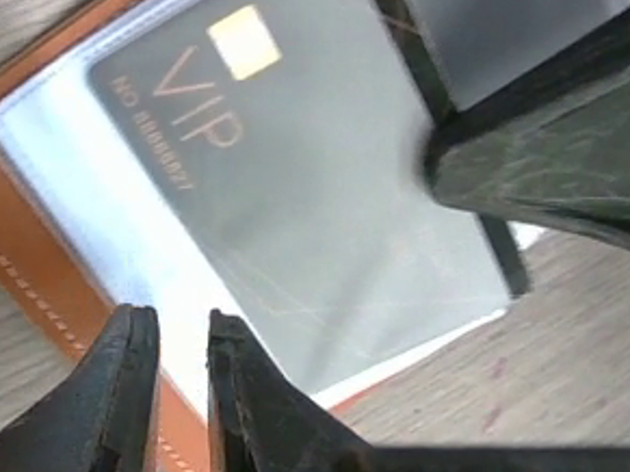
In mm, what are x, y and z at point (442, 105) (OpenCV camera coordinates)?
(25, -27, 176)

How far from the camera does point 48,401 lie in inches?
3.77

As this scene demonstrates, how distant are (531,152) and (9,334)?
99 mm

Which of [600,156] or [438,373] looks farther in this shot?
[438,373]

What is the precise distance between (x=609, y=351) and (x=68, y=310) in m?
0.17

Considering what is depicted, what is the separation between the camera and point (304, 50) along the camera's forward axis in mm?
160

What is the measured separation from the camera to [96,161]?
149mm

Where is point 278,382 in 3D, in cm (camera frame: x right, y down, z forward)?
(-0.5, 1.8, 10.6)

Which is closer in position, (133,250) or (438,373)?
(133,250)

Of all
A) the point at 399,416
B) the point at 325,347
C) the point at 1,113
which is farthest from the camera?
the point at 399,416

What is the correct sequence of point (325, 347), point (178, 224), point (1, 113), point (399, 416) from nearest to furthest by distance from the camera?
point (1, 113), point (178, 224), point (325, 347), point (399, 416)

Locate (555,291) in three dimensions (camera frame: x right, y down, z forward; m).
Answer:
(0.063, 0.015, 0.238)

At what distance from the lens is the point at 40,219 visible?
0.483 ft

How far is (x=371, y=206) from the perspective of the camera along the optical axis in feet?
0.58

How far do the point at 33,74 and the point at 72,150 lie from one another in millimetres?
15

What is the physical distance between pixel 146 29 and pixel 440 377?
0.12 m

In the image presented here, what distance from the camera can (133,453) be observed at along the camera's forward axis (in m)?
0.09

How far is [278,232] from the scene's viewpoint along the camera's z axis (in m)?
0.17

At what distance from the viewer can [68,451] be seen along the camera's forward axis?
0.08 meters

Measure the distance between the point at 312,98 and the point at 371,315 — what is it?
1.97 inches

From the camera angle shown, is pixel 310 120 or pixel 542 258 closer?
pixel 310 120

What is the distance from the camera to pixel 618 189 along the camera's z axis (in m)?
0.15

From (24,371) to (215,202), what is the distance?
49 millimetres
